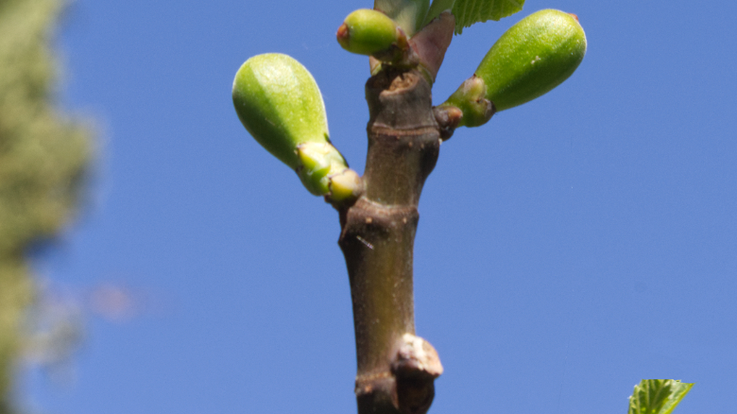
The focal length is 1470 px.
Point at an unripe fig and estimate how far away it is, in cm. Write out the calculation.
Pixel: (290, 119)
Opposite edges: (250, 59), (343, 195)
Apparent size = √((343 - 250)² + (195 - 59)²) = 165 px
Physical size ≈ 2.6 cm
Depth = focal length × physical size / apparent size = 1470 × 2.6 / 165 = 23.2 cm
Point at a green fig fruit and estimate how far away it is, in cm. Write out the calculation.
Pixel: (521, 65)
Opposite edges: (456, 122), (577, 22)
Apparent size = √((577 - 456)² + (122 - 22)²) = 157 px
Physical size ≈ 2.5 cm
Depth = focal length × physical size / apparent size = 1470 × 2.5 / 157 = 23.4 cm
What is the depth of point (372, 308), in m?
0.204
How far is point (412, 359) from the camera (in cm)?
19.7
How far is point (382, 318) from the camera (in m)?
0.204
